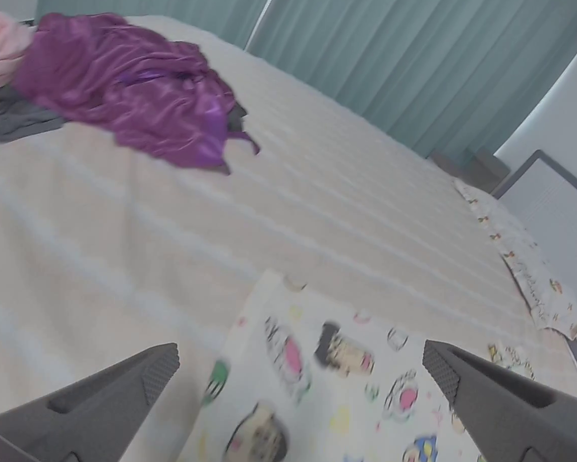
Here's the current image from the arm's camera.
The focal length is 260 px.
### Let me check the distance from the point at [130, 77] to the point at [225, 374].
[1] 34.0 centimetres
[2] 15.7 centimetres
[1] 34.0 centimetres

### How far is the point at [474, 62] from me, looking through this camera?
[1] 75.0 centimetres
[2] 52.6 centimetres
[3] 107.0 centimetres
[3] 107.0 centimetres

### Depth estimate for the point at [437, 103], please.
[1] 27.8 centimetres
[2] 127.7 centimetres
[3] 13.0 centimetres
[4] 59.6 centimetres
[2] 127.7 centimetres

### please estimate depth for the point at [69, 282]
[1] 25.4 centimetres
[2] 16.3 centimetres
[2] 16.3 centimetres

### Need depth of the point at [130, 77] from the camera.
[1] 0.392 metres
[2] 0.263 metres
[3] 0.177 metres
[2] 0.263 metres

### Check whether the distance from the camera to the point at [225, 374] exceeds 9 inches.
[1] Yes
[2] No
[2] No

